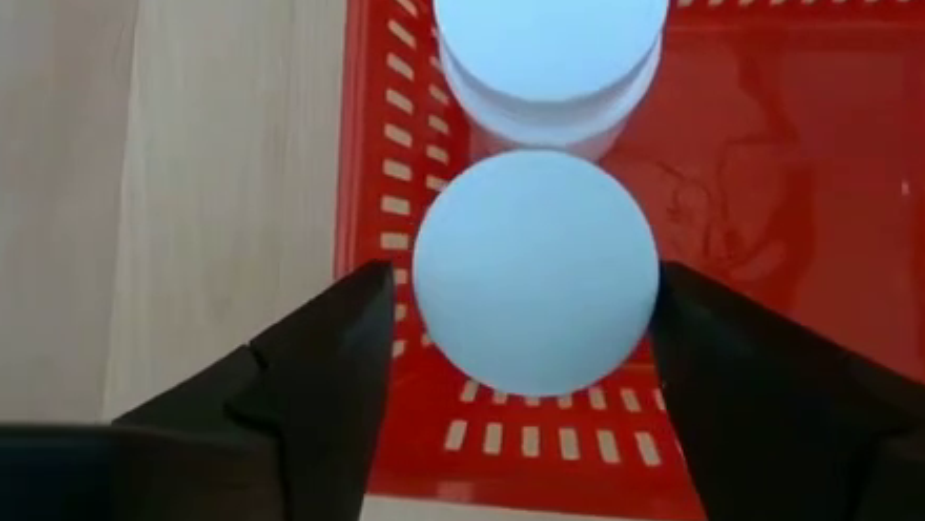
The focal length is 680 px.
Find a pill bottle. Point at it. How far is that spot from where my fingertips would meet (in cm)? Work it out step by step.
Where the fingertips would meet: at (500, 291), depth: about 11.0 cm
Pill bottle: at (535, 261), depth: about 9.1 cm
Ahead = object depth - fingertip depth = 9.1 - 11.0 = -1.9 cm
Right of the fingertips: about 0.3 cm
Down from the fingertips: about -0.7 cm
Distance = sqrt(ahead^2 + right^2 + down^2) = sqrt((-1.9)^2 + 0.3^2 + (-0.7)^2) = 2.0 cm
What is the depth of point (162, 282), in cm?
17.4
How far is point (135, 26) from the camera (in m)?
0.185
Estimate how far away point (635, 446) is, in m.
0.120
